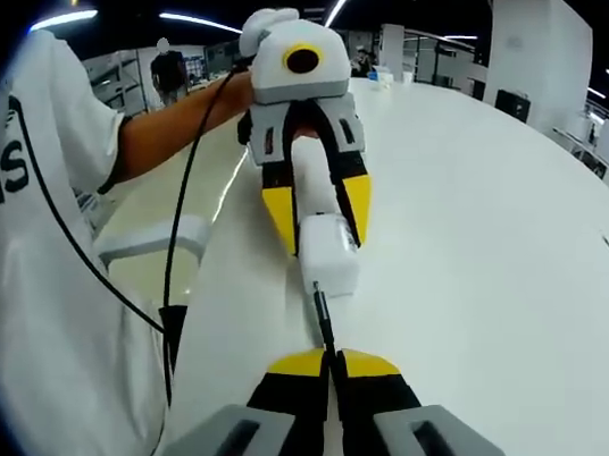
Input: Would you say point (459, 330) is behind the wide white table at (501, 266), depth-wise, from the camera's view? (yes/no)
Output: No
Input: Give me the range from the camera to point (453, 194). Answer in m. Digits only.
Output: 0.250
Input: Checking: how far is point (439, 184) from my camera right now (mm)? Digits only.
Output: 268
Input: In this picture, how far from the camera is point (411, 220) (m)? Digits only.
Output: 0.218
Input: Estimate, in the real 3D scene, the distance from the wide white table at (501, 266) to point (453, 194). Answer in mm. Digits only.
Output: 117
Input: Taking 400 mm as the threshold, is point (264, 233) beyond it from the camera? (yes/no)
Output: No
